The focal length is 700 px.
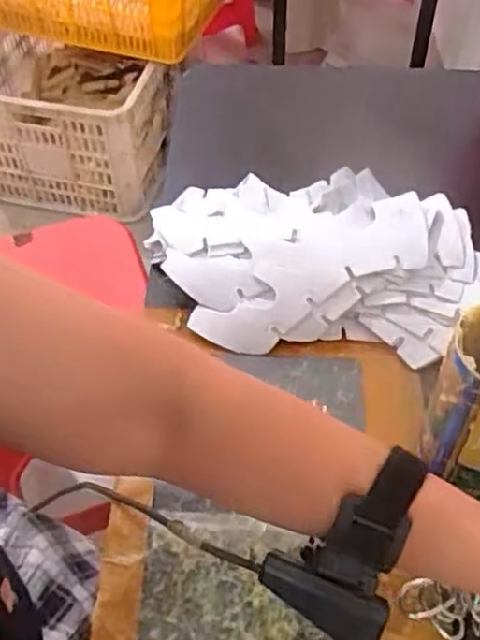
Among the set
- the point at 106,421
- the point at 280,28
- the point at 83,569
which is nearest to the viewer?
the point at 106,421

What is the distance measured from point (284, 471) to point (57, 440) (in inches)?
4.45

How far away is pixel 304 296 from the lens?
20.66 inches

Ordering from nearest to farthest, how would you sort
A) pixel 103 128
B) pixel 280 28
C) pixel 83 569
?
pixel 83 569 → pixel 103 128 → pixel 280 28

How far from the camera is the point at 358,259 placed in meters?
0.528

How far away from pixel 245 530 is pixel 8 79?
1.576m

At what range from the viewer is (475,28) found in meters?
1.760

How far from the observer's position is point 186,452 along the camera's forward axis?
0.357m

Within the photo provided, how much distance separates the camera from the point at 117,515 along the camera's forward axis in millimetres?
459

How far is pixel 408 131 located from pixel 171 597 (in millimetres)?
521

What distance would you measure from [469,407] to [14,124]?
1.333 m

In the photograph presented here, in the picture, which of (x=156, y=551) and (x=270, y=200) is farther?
(x=270, y=200)

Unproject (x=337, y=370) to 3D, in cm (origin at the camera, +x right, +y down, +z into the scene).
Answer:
(7.4, 3.7, 53.1)

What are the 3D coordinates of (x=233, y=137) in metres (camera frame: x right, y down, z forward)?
(-0.007, -0.204, 0.764)

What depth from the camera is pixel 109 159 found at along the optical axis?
4.971 ft

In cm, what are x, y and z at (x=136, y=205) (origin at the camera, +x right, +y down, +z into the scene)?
(-24.2, -26.8, 161.1)

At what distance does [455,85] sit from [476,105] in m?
0.032

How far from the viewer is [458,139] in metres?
0.715

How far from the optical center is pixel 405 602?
42.6 cm

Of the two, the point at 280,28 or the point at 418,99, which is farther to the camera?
the point at 280,28

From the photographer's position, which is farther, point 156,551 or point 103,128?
point 103,128

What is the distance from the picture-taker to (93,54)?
173.2 centimetres

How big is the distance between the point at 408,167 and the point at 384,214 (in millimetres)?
190
